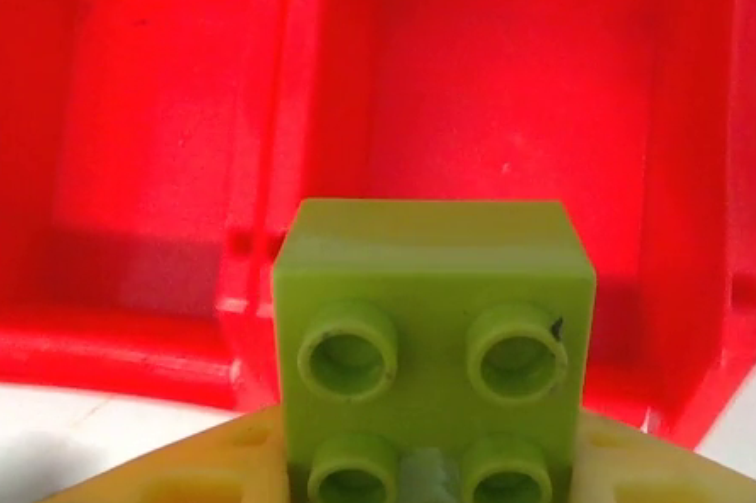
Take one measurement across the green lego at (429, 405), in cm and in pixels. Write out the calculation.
True size ~ 3.1 cm
Opposite edges: (284, 405), (578, 405)
Size in the image = 578 - 284 = 294 px
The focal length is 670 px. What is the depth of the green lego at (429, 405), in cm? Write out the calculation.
Depth = focal length * true size / size in the image = 670 * 3.1 / 294 = 7.1 cm
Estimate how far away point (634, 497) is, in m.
0.07
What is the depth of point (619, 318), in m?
0.23
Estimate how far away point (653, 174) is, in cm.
22.3
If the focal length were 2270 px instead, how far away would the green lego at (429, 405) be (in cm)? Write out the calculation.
Depth = focal length * true size / size in the image = 2270 * 3.1 / 294 = 23.9 cm
